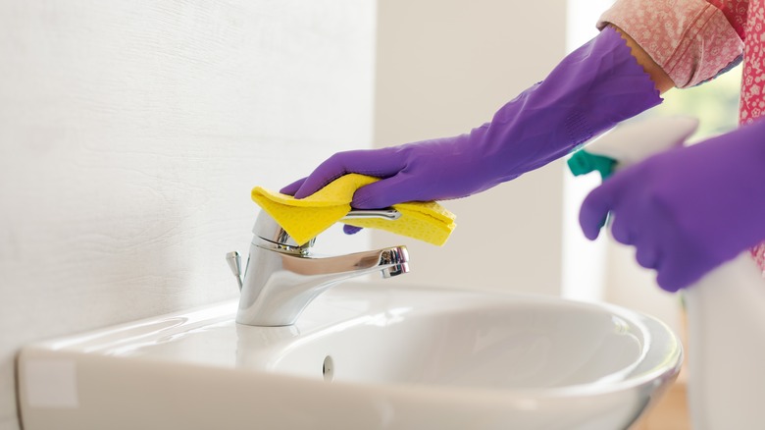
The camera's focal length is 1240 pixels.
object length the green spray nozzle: 0.040 m
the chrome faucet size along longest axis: 0.142 m
